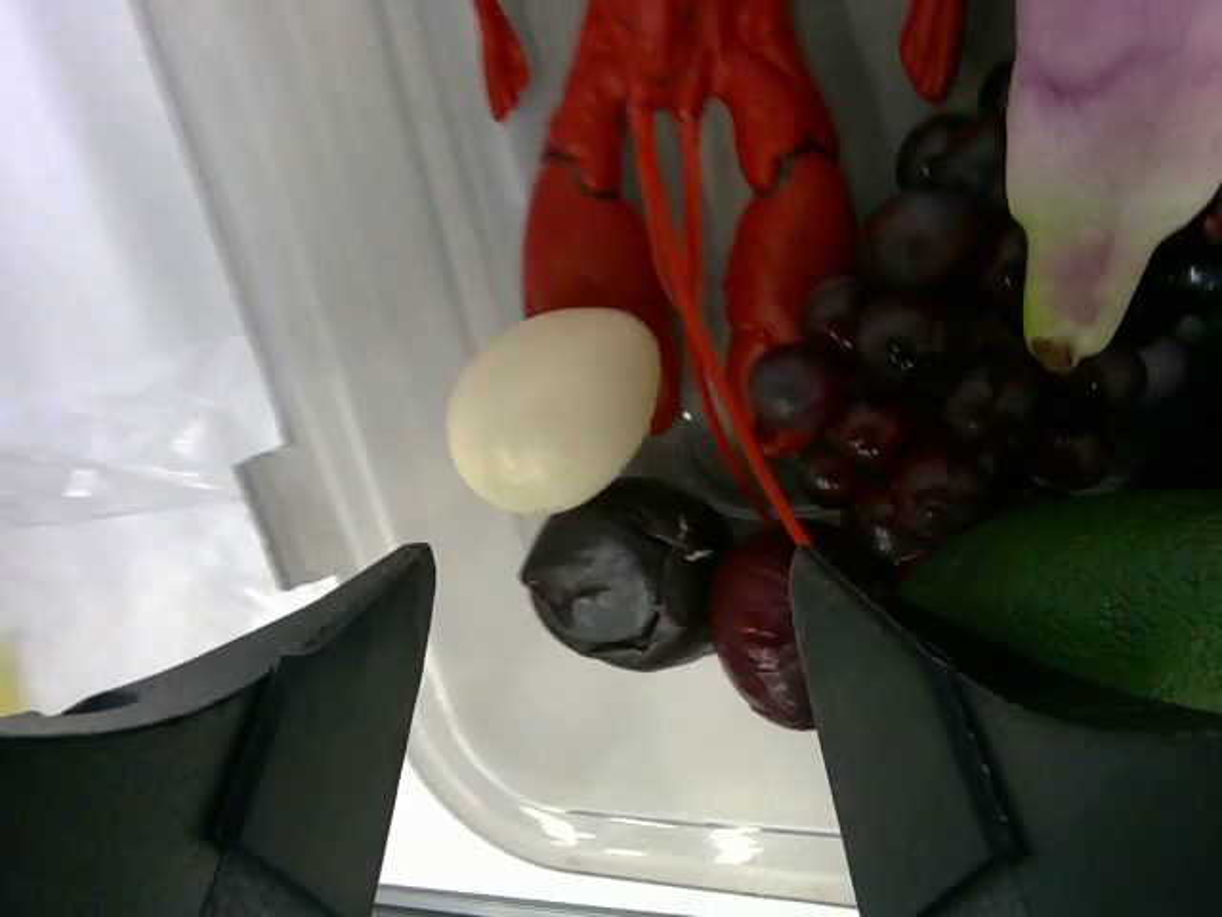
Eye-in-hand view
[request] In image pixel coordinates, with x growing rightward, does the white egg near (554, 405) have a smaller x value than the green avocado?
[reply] yes
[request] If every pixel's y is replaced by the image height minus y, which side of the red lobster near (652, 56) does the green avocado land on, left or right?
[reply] right
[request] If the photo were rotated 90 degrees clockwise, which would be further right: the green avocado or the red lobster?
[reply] the red lobster
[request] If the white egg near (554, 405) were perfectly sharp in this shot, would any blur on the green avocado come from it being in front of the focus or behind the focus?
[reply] in front of the focus
